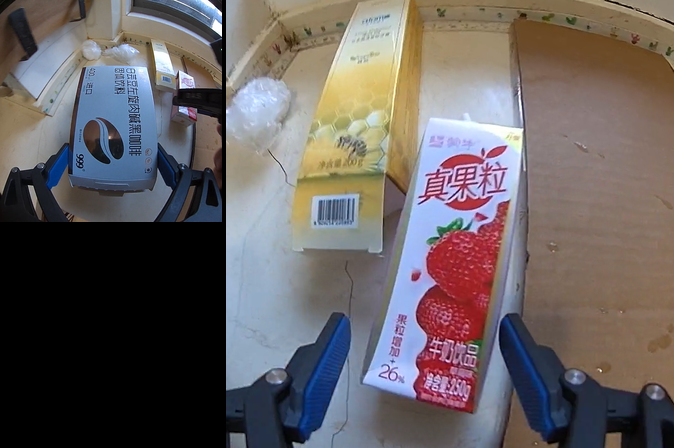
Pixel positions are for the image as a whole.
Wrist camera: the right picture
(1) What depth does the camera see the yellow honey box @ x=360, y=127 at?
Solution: Approximately 14.7 centimeters.
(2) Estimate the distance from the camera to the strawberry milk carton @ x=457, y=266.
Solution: Approximately 12.1 centimeters.
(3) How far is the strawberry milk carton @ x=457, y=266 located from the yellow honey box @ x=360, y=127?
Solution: Approximately 9.0 centimeters.
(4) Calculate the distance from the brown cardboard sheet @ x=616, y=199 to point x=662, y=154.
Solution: Approximately 6.2 centimeters.
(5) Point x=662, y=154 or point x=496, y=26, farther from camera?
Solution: Point x=496, y=26.
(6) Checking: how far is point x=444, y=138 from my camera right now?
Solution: Approximately 14.2 centimeters.
